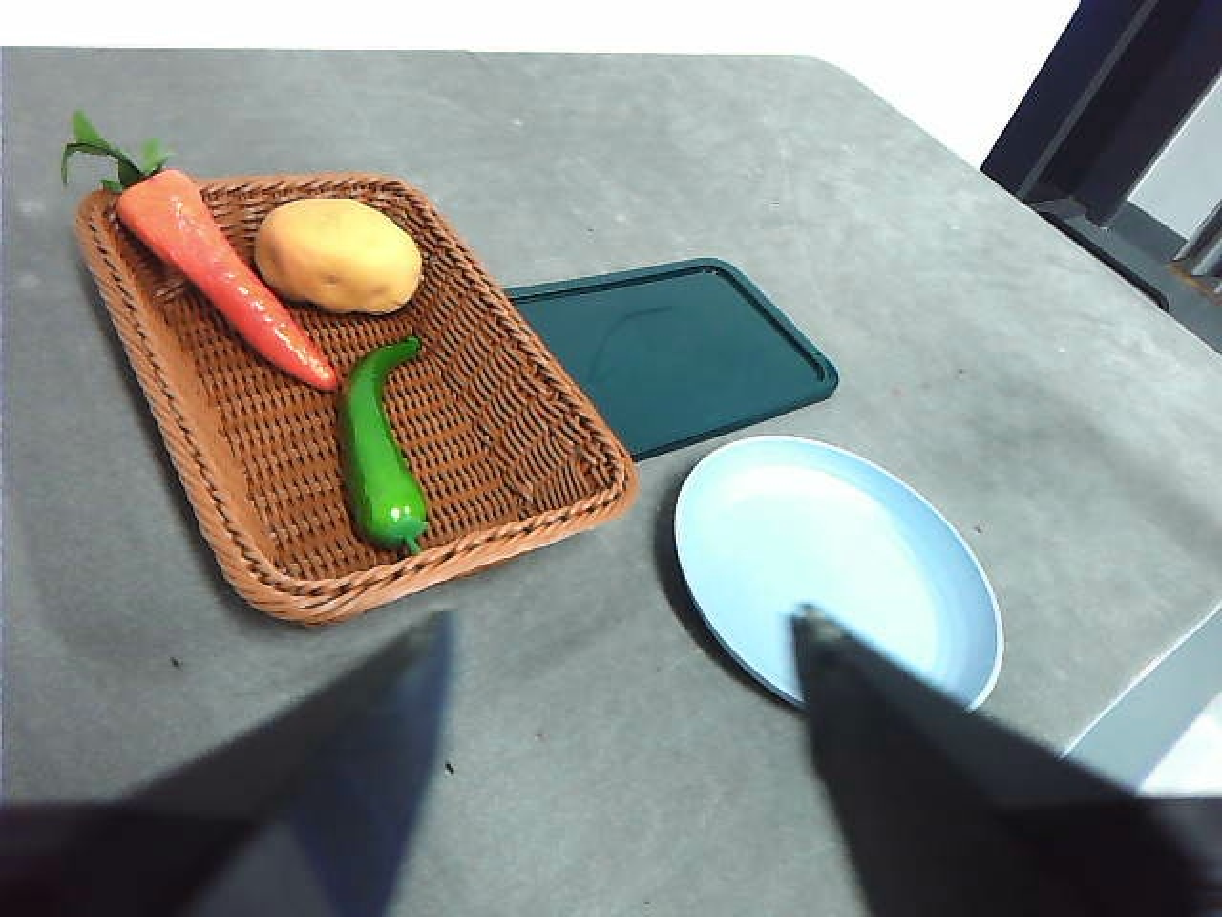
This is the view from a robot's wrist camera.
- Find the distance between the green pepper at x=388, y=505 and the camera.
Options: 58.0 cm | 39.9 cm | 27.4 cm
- 39.9 cm
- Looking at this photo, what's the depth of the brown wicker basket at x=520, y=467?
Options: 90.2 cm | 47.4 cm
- 47.4 cm
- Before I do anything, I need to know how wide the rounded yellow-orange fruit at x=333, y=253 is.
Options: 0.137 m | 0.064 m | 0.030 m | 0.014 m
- 0.064 m
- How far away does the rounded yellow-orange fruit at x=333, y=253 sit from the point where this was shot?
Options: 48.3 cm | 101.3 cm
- 48.3 cm
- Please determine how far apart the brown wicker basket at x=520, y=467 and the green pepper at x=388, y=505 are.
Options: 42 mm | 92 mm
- 92 mm
